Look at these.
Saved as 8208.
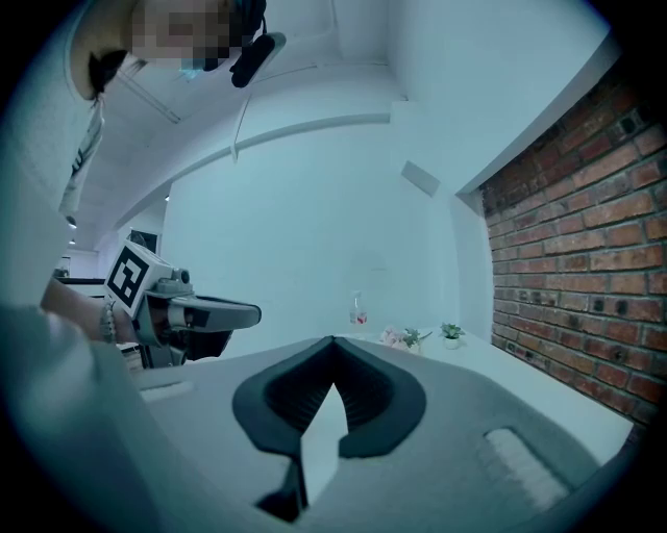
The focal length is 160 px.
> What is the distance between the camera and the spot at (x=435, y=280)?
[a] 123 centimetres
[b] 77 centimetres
[b] 77 centimetres
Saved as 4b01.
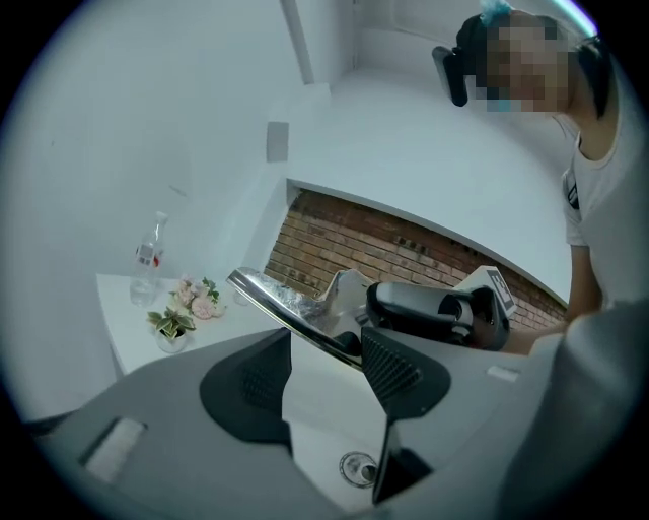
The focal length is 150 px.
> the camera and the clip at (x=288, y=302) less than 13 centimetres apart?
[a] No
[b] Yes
[b] Yes
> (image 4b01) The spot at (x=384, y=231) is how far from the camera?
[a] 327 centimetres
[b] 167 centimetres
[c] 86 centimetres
[c] 86 centimetres
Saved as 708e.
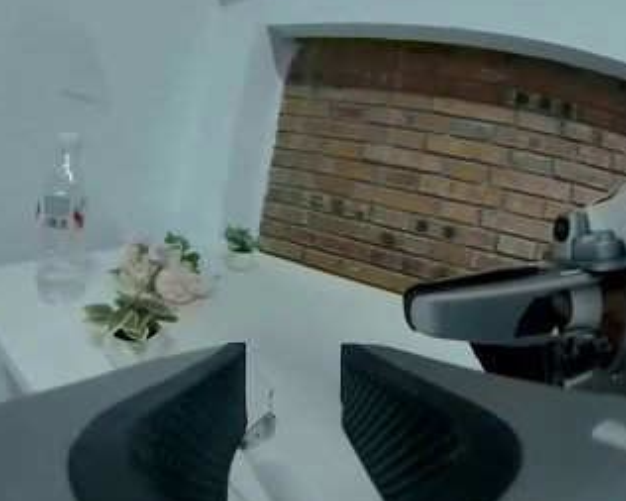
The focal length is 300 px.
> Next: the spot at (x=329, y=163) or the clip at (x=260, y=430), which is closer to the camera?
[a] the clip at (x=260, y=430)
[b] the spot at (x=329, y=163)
[a] the clip at (x=260, y=430)
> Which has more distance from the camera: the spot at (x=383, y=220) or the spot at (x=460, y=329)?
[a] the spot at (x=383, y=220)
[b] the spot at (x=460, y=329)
[a] the spot at (x=383, y=220)
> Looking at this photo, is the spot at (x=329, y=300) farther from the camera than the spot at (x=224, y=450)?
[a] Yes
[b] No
[a] Yes
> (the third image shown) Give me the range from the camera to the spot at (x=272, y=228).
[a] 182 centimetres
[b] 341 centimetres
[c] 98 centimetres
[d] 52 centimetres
[c] 98 centimetres
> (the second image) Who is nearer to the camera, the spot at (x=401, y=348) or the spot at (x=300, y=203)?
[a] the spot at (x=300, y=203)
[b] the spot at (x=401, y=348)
[b] the spot at (x=401, y=348)
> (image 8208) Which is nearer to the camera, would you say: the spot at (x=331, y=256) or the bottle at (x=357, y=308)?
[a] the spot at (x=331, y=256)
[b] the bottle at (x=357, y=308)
[b] the bottle at (x=357, y=308)
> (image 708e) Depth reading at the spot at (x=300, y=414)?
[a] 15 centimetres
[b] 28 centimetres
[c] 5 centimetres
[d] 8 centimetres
[b] 28 centimetres
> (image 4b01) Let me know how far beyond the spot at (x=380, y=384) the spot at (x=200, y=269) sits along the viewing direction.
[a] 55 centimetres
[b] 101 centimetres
[a] 55 centimetres
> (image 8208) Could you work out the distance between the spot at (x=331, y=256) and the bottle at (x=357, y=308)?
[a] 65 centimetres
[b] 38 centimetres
[b] 38 centimetres
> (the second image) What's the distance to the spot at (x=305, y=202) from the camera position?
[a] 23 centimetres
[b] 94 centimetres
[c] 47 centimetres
[b] 94 centimetres
